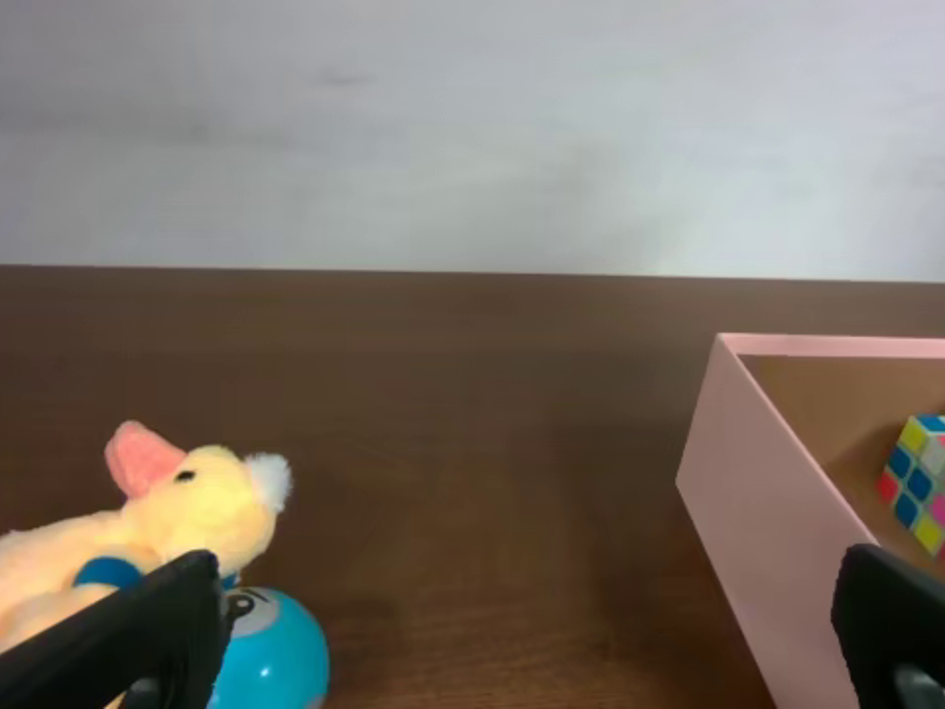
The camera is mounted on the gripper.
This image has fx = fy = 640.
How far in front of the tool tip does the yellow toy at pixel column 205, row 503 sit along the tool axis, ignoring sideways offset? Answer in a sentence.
Along where the gripper points, the separation between its tips and the yellow toy is 118 mm.
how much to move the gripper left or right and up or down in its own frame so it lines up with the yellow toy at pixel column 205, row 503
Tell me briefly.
Go 123 mm left and 81 mm down.
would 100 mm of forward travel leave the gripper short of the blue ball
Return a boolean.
False
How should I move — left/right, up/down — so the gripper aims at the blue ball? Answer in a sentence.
In its own frame, the gripper should go toward the blue ball by 86 mm left and 112 mm down.
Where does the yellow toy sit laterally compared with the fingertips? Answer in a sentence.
Taken left-right from the claw, the yellow toy is located 123 mm left.
